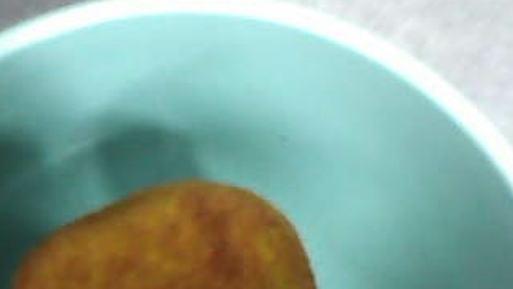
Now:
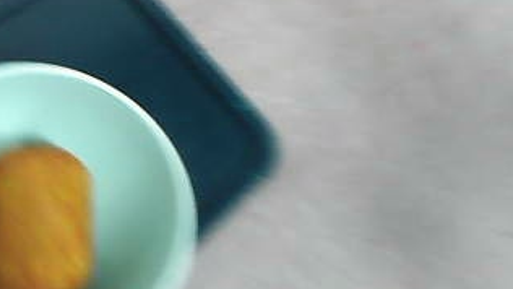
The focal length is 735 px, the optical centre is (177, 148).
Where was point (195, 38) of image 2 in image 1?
out of view
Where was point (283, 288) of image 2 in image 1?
out of view
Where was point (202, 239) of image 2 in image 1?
out of view
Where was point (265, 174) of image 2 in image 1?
out of view
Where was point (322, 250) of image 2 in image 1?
out of view
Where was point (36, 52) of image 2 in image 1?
out of view
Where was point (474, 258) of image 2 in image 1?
out of view
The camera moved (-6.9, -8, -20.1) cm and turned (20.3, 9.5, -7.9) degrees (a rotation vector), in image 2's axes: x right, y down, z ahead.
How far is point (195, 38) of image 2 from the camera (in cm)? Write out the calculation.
In image 1: out of view, so can't triangulate
Depth by eye ≈ 42.8 cm
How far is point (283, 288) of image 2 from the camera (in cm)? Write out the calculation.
In image 1: out of view, so can't triangulate
Depth by eye ≈ 38.8 cm
